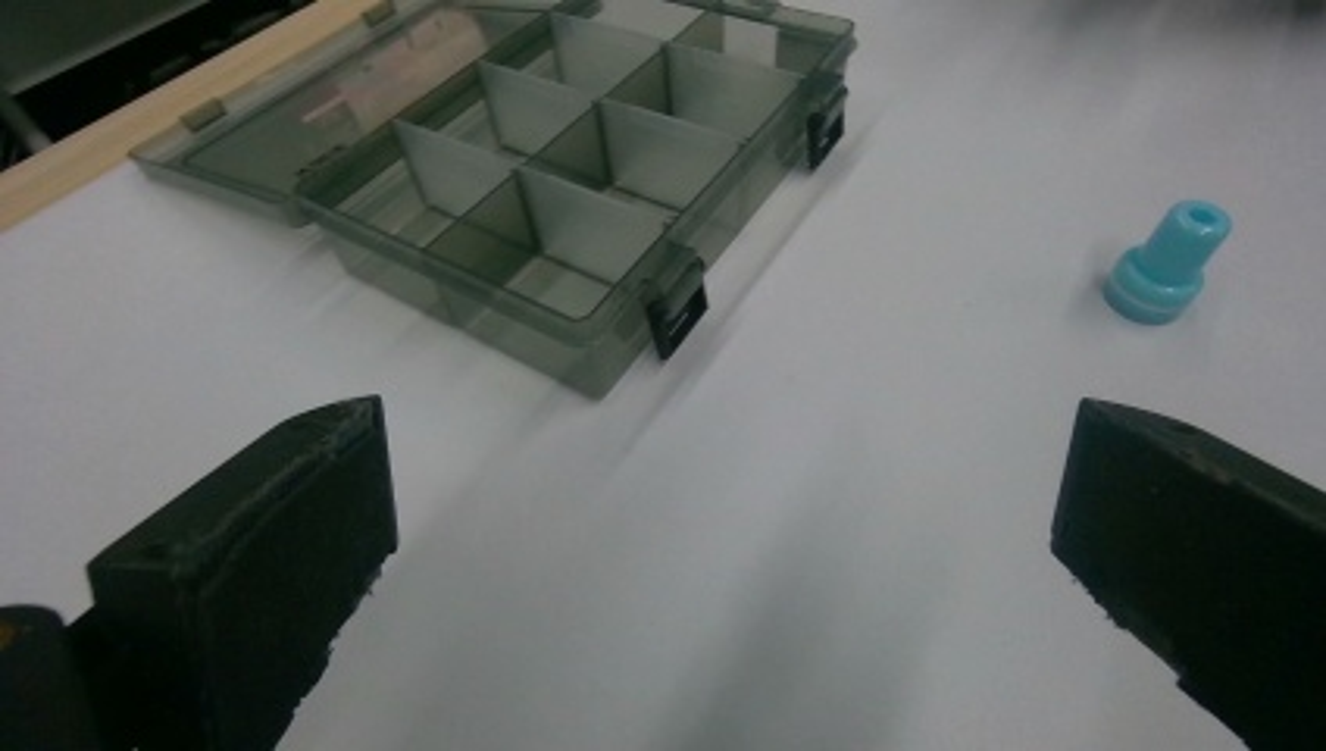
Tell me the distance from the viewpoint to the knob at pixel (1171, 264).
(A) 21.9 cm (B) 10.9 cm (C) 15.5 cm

(A)

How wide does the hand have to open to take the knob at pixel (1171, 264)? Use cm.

2.3 cm

